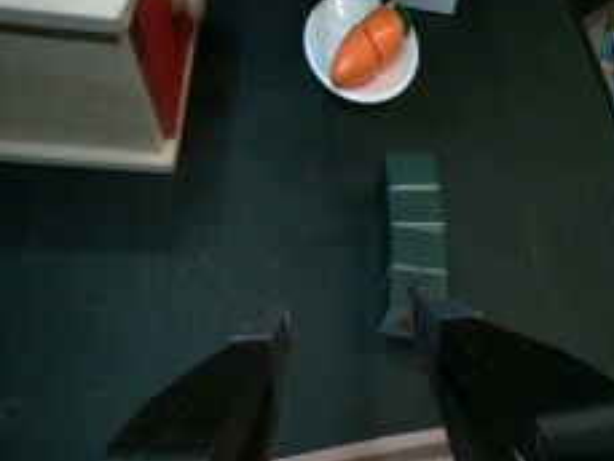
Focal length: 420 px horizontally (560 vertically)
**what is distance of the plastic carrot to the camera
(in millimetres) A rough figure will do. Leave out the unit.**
343

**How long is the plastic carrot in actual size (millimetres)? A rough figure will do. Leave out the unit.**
83

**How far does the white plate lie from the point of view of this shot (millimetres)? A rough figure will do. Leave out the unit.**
373

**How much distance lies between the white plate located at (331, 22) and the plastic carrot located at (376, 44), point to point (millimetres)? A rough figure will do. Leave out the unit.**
55

